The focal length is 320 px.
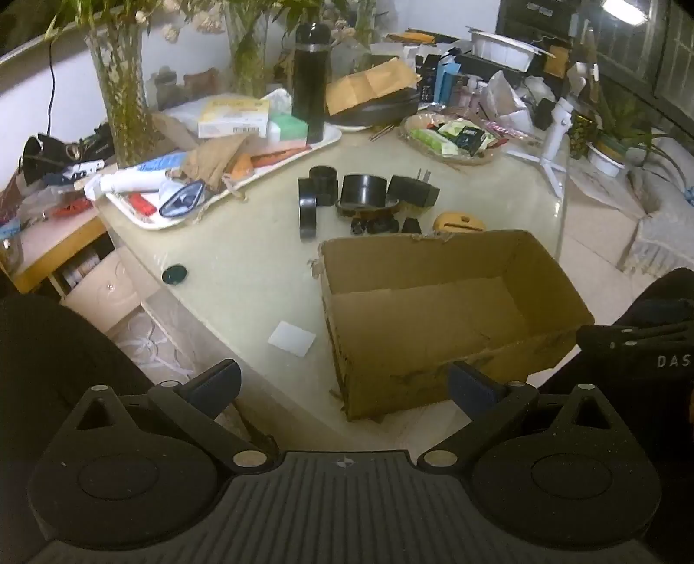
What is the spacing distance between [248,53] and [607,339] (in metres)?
0.684

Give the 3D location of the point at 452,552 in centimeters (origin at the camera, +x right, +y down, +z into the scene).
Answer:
(1.7, 4.0, 3.5)

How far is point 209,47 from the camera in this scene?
2.383ft

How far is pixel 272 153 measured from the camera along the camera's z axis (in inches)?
20.49

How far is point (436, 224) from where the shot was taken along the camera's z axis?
0.384 metres

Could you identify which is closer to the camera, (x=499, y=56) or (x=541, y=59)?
(x=499, y=56)

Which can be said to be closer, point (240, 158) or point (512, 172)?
point (240, 158)

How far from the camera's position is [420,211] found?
0.454 metres

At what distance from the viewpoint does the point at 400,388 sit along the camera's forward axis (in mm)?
217

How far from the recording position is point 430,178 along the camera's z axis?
530 millimetres

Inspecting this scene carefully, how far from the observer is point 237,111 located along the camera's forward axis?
1.468ft

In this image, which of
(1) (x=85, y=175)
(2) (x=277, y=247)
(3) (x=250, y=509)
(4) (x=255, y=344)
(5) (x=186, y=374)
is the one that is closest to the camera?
(3) (x=250, y=509)

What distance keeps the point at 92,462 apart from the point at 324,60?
2.011 ft

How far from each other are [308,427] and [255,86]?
612 millimetres

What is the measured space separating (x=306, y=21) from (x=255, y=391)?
31.15 inches

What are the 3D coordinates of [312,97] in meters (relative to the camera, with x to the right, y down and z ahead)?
(-0.055, -0.351, 0.514)

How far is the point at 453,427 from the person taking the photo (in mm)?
248

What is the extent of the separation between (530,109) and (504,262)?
938 millimetres

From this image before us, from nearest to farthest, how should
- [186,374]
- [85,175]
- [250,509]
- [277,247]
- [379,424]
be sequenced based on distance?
[250,509]
[379,424]
[277,247]
[85,175]
[186,374]

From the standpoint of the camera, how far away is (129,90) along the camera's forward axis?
356 millimetres

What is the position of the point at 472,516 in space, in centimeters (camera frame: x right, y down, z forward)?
(2.2, 3.9, 4.2)

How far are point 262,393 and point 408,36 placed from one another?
1.143 meters
